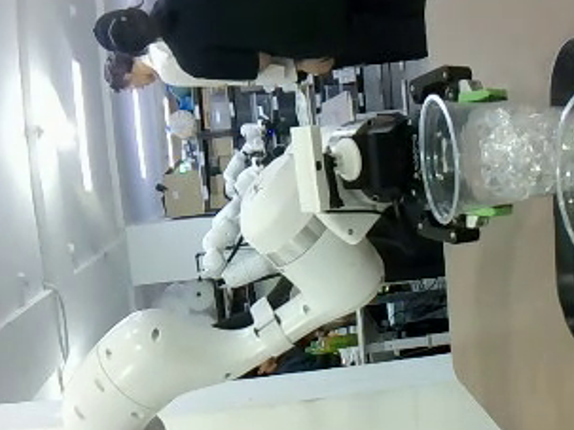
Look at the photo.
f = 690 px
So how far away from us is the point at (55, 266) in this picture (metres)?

4.381 metres.

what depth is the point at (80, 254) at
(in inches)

193.7 inches.

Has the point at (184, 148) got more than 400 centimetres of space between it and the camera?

Yes.

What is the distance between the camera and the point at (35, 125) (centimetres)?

423.4 centimetres.

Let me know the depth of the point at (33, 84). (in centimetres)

429.8 centimetres.

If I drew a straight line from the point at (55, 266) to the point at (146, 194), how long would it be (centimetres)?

201.5 centimetres.

